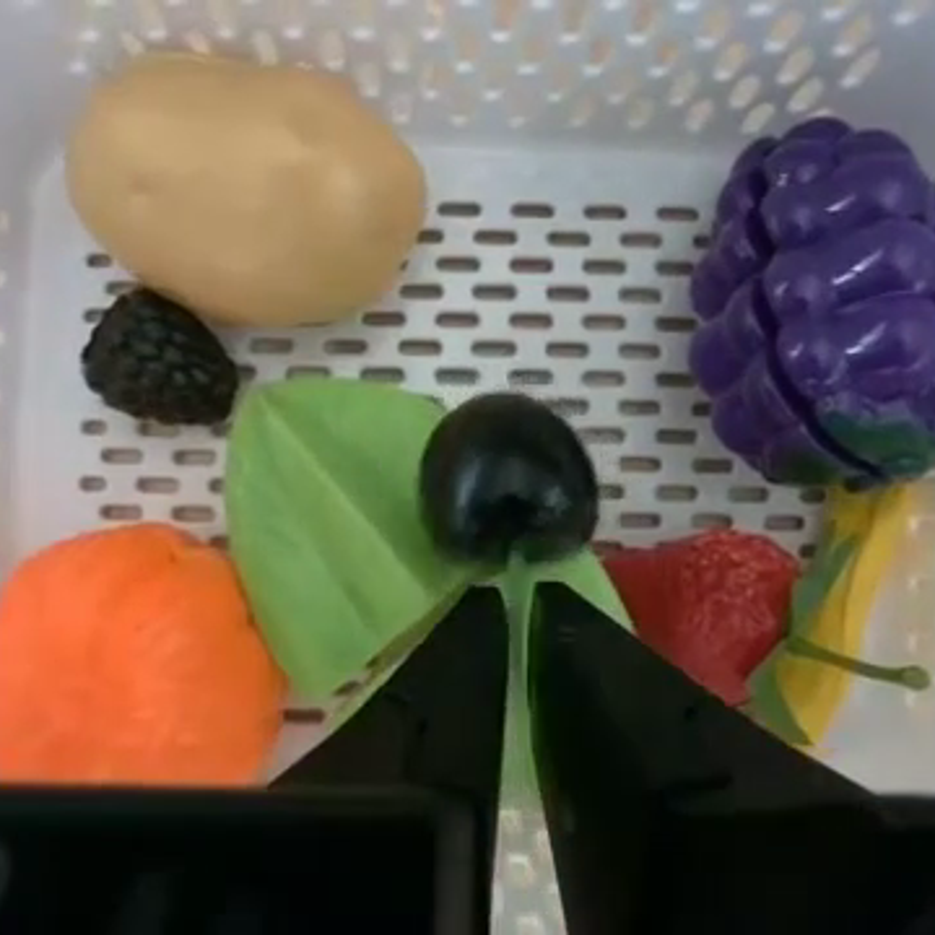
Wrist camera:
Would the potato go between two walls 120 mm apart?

yep

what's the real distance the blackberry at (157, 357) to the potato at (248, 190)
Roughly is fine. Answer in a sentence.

That's roughly 34 mm.

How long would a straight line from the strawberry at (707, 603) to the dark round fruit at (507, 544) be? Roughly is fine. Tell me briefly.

48 mm

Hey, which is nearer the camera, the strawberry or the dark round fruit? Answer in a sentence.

The dark round fruit is the nearer one.

